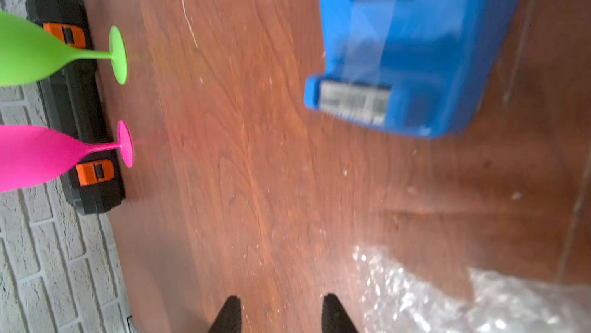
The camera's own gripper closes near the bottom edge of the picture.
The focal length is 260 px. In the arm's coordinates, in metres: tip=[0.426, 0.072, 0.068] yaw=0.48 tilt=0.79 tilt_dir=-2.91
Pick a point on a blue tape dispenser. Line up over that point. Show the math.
Blue tape dispenser: at (407, 53)
Spot straight below the gripper: (374, 247)
Offset right in the image ~ 0.016 m
Offset up in the image ~ 0.083 m
Image right, in the arm's axes = (cos(yaw), sin(yaw)) = (cos(0.48), sin(0.48)) = (0.887, 0.462)
Image up, in the arm's axes = (-sin(yaw), cos(yaw)) = (-0.462, 0.887)
Move = offset right * image right + offset up * image up = 0.016 * (0.887, 0.462) + 0.083 * (-0.462, 0.887) = (-0.024, 0.081) m
New position = tip + move = (0.426, 0.072) + (-0.024, 0.081) = (0.402, 0.153) m
Length of the move = sqrt((-0.024)**2 + 0.081**2) = 0.084 m
Lined up already (within 0.02 m)? 0.084 >= 0.02, so no
